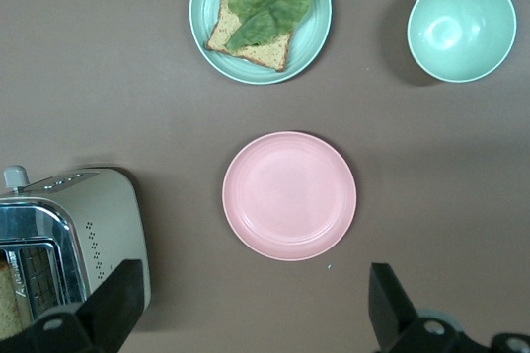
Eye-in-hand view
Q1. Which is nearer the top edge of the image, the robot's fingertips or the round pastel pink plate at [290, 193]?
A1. The round pastel pink plate at [290, 193].

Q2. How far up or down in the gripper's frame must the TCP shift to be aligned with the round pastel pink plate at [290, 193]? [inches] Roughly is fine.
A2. down by 2

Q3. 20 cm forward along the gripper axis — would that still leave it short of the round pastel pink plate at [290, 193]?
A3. Yes.

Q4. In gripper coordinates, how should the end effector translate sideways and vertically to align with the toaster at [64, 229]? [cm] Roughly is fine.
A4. left by 24, then down by 7

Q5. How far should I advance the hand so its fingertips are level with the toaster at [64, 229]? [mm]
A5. 267

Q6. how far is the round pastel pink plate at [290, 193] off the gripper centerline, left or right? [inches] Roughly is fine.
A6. right by 1

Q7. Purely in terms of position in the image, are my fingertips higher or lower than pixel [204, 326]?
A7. Higher.

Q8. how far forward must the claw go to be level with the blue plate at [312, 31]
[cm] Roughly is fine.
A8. 40

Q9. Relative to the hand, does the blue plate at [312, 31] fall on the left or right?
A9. right

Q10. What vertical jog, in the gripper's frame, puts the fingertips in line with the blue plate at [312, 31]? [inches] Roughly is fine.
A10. up by 7

